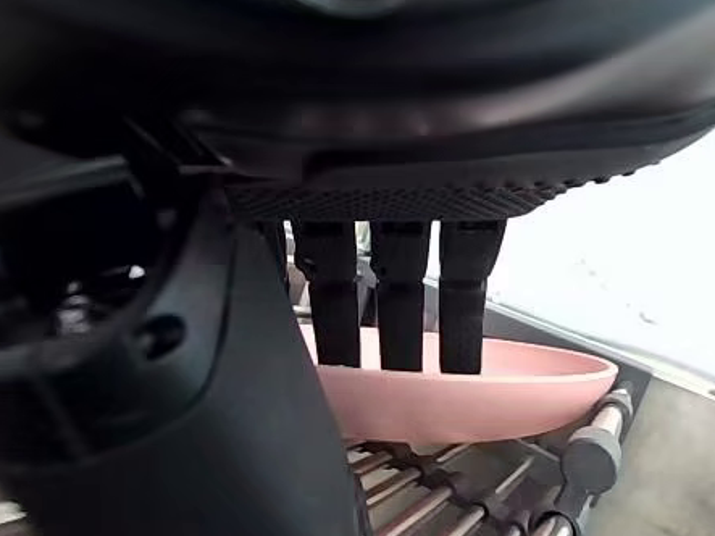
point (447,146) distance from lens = 60 millimeters
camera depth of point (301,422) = 63 millimeters
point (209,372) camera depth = 53 millimeters
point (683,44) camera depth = 52 millimeters
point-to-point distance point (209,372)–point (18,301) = 20 millimeters
